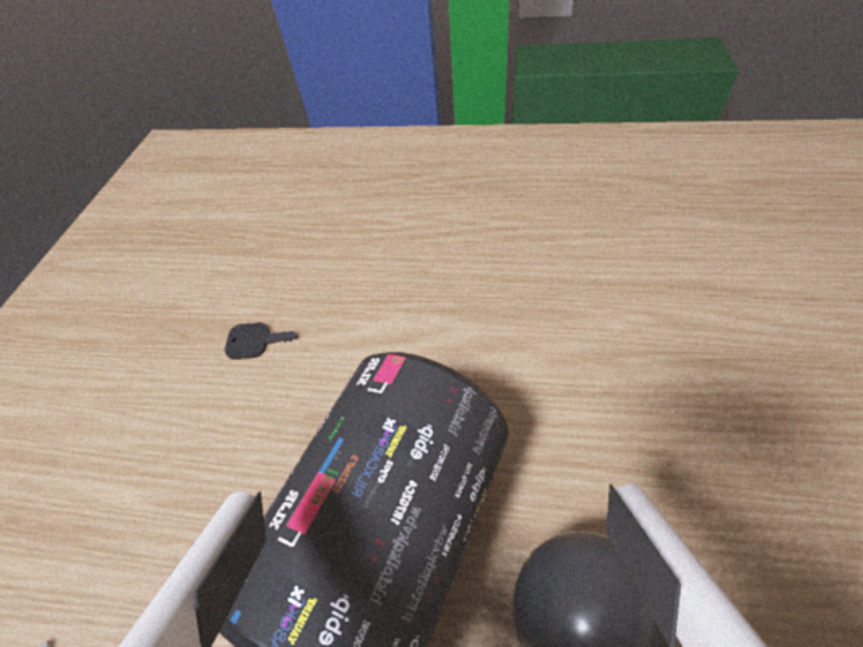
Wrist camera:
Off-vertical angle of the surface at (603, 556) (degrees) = 55
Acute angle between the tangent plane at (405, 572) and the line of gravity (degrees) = 46
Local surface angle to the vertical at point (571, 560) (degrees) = 54
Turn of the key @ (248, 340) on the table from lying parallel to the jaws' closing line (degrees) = 1
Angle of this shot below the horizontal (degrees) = 53
